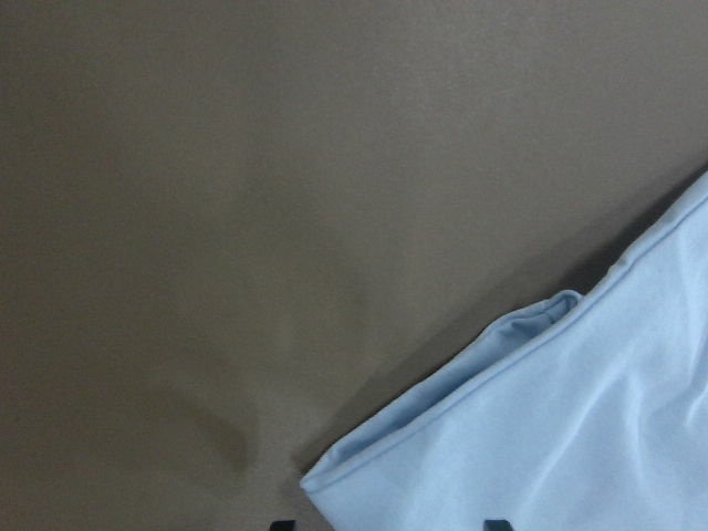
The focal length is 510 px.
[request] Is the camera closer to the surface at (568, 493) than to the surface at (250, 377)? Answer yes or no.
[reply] no
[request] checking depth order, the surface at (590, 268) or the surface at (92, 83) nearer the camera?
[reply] the surface at (92, 83)
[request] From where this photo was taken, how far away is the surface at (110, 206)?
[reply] 14.7 cm
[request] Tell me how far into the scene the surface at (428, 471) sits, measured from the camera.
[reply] 18.9 cm
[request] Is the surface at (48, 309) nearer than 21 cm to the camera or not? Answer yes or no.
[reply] yes
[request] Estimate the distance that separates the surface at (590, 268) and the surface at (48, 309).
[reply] 19.8 cm
